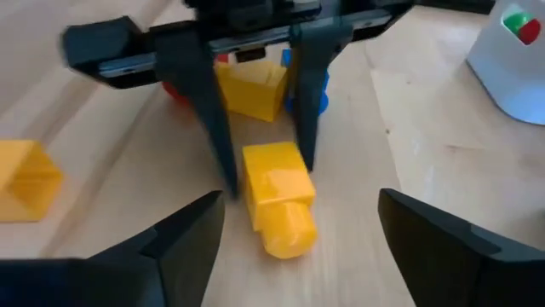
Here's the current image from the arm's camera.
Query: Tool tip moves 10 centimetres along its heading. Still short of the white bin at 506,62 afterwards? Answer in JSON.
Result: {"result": true}
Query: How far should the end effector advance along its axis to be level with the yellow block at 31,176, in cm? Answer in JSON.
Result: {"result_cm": 3.6}
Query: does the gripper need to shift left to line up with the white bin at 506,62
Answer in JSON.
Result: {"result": false}
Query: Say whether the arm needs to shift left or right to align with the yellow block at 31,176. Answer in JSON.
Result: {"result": "left"}
